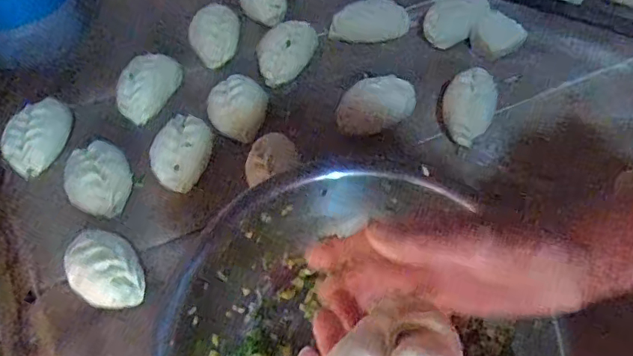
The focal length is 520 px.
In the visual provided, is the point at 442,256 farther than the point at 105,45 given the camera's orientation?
No

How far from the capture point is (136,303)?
53.2 centimetres

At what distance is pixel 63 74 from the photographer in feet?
2.36

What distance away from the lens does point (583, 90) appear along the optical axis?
0.70 m

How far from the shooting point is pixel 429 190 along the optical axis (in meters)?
0.49

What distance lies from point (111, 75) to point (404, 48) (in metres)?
0.43

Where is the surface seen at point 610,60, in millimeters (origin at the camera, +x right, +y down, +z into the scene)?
(400, -159, 706)

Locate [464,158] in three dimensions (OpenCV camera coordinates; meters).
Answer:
(0.179, -0.024, 0.628)

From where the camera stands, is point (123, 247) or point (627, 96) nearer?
point (123, 247)

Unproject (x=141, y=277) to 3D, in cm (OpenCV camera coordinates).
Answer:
(-17.8, 10.1, 52.6)

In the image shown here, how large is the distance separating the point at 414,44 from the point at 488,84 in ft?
0.43

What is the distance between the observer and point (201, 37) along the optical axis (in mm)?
728

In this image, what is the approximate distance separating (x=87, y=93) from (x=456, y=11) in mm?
533

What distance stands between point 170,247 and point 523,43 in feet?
1.78

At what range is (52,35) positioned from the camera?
2.340 ft

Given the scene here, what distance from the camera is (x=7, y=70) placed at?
0.68 meters

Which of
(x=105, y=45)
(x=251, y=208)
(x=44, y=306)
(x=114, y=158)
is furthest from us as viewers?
(x=105, y=45)

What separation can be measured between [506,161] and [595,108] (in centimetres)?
18.6

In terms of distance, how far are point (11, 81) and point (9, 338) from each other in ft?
1.12

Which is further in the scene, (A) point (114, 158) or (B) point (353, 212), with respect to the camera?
(A) point (114, 158)

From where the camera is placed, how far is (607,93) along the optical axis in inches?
27.86

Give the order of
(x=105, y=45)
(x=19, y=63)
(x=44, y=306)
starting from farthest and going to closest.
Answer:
1. (x=105, y=45)
2. (x=19, y=63)
3. (x=44, y=306)

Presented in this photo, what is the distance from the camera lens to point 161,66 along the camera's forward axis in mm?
691
